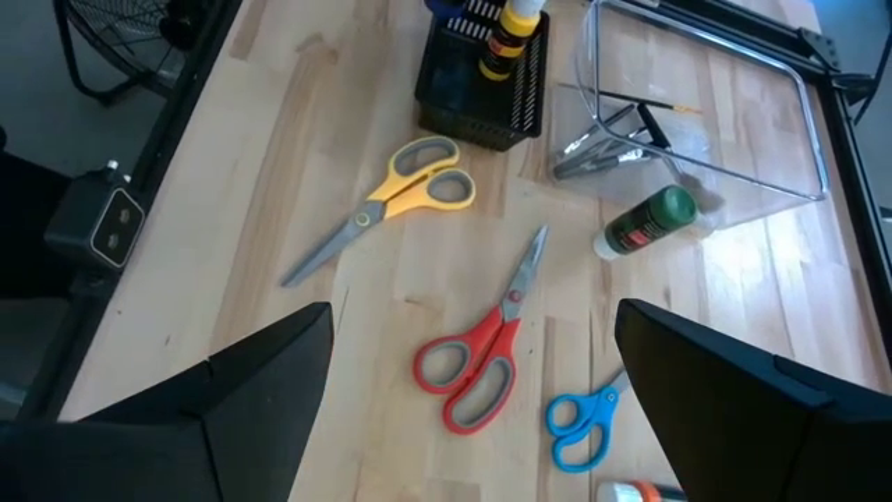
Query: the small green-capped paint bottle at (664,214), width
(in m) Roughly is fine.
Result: 0.03 m
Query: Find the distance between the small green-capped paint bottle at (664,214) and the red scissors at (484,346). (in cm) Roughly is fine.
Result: 17 cm
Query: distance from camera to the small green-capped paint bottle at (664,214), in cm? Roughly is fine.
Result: 34 cm
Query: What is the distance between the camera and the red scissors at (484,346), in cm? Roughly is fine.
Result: 36 cm
